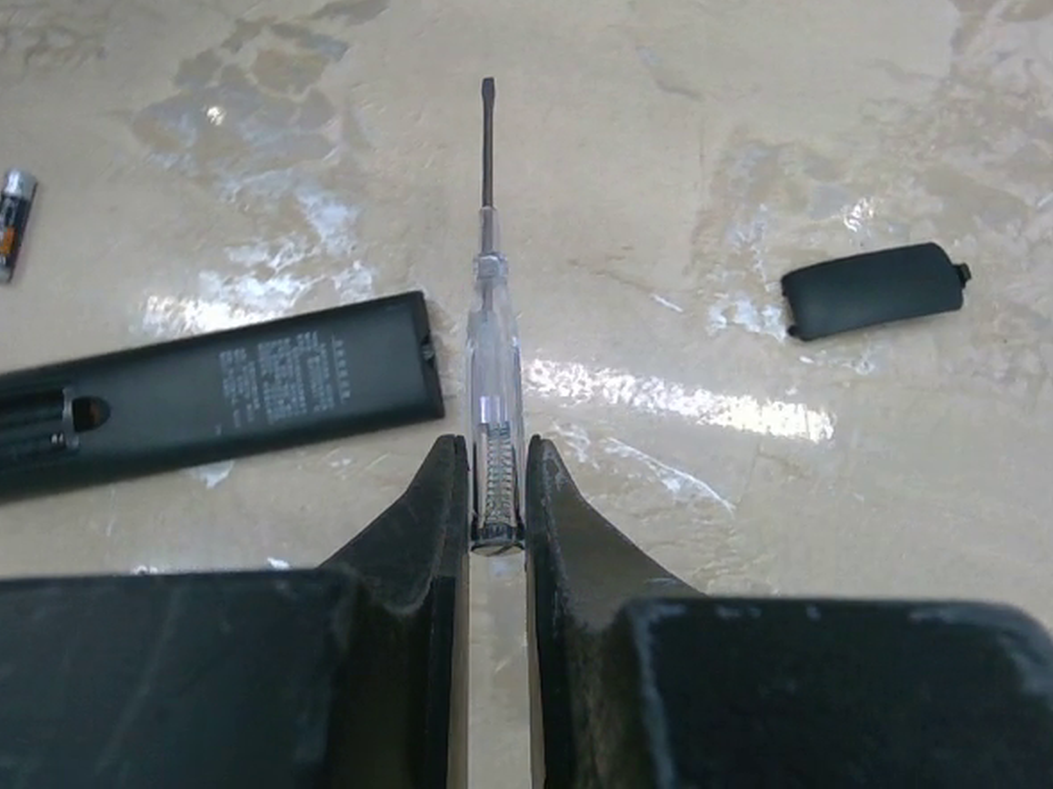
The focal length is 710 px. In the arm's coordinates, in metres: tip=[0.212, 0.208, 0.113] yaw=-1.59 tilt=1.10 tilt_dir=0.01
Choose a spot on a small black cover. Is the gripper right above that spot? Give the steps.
Small black cover: at (862, 290)
Spot straight below the gripper: (522, 485)
Offset right in the image ≈ 0.121 m
Offset up in the image ≈ 0.066 m
Image right, in the arm's axes = (cos(yaw), sin(yaw)) = (cos(-1.59), sin(-1.59)) = (-0.019, -1.000)
Image up, in the arm's axes = (-sin(yaw), cos(yaw)) = (1.000, -0.019)
Move = offset right · image right + offset up · image up = 0.121 · (-0.019, -1.000) + 0.066 · (1.000, -0.019) = (0.064, -0.122) m
Target = tip + move = (0.212, 0.208) + (0.064, -0.122) = (0.276, 0.086) m
Length of the move = √(0.064² + (-0.122)²) = 0.138 m
Lined up (within 0.02 m)? 0.138 ≥ 0.02, so no
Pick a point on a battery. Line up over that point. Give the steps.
Battery: at (6, 234)
Spot straight below the gripper: (522, 485)
Offset right in the image ≈ -0.197 m
Offset up in the image ≈ 0.094 m
Image right, in the arm's axes = (cos(yaw), sin(yaw)) = (cos(-1.59), sin(-1.59)) = (-0.019, -1.000)
Image up, in the arm's axes = (-sin(yaw), cos(yaw)) = (1.000, -0.019)
Move = offset right · image right + offset up · image up = -0.197 · (-0.019, -1.000) + 0.094 · (1.000, -0.019) = (0.098, 0.195) m
Target = tip + move = (0.212, 0.208) + (0.098, 0.195) = (0.310, 0.403) m
Length of the move = √(0.098² + 0.195²) = 0.218 m
Already lined up (within 0.02 m)? 0.218 ≥ 0.02, so no
